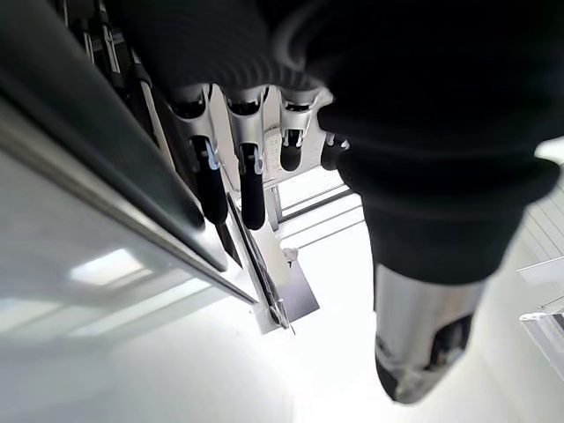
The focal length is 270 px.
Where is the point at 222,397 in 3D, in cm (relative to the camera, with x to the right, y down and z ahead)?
(-2.0, 5.3, 8.7)

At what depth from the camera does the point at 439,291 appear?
0.07 meters

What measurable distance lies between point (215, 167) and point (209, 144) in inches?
0.43

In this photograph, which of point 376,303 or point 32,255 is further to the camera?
point 376,303

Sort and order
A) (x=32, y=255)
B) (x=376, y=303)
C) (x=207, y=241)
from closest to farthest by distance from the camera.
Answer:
(x=32, y=255) < (x=376, y=303) < (x=207, y=241)

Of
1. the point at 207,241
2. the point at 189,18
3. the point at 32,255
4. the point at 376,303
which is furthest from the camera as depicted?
the point at 207,241

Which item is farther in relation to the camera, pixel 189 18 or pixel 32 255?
pixel 189 18

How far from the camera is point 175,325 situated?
71 millimetres

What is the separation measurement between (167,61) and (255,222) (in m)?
0.10

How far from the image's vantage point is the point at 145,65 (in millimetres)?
74

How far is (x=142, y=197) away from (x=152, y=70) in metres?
0.04

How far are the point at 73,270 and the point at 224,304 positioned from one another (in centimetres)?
9.7

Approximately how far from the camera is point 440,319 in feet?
0.24

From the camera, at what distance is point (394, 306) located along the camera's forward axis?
0.251 feet

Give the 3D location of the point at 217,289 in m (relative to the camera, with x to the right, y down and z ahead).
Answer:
(-0.033, 0.029, 0.130)

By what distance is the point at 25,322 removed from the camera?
3.2 cm

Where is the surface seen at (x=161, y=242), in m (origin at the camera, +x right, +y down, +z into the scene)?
(-0.032, 0.004, 0.070)

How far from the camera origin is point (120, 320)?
0.05m

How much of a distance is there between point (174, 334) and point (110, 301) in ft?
0.08

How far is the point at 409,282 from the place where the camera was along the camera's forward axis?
2.81 inches

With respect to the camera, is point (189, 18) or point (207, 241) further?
point (207, 241)

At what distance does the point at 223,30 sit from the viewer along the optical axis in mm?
59
